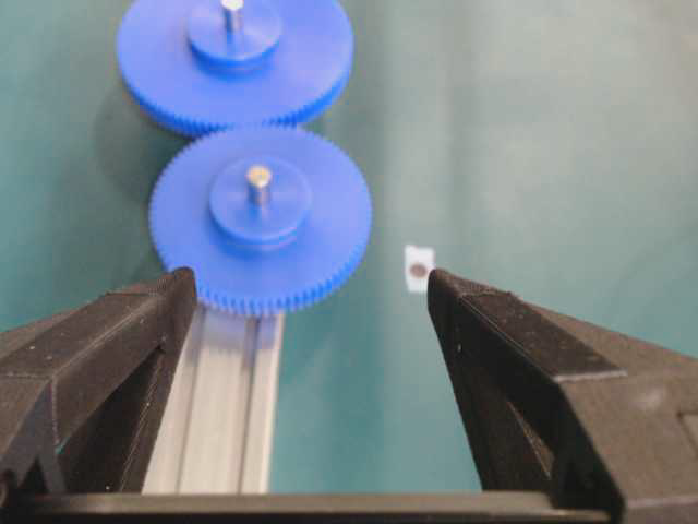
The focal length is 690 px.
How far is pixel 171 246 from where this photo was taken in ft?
1.22

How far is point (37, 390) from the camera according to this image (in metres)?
0.09

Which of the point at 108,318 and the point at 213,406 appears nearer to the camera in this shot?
the point at 108,318

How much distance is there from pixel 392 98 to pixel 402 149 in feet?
0.17

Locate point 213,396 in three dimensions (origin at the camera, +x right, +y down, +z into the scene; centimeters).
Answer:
(-6.4, 7.3, 36.3)

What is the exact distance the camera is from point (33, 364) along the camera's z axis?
9.7 cm

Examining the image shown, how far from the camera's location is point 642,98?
1.733 feet

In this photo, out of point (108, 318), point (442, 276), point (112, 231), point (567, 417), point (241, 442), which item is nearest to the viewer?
point (567, 417)

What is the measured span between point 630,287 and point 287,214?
22.2 centimetres

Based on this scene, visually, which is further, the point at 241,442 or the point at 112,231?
the point at 112,231

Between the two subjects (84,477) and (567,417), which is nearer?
(567,417)

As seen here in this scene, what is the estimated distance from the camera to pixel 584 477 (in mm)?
92

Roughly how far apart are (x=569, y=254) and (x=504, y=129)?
0.11m

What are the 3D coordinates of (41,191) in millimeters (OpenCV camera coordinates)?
(-191, -43, 449)

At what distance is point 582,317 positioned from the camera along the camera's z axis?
419 millimetres

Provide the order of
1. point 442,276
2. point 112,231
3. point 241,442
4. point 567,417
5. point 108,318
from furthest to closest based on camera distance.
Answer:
point 112,231
point 241,442
point 442,276
point 108,318
point 567,417

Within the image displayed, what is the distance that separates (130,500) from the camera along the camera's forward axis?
87 mm

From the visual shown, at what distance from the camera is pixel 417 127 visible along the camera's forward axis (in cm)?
49.8

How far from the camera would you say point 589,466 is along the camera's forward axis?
0.09 metres

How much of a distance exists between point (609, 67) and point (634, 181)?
0.12 metres

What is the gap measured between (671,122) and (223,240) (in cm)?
35.4

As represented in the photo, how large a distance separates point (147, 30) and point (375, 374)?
0.878 feet

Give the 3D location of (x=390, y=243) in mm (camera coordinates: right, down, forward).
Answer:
(35, -9, 441)
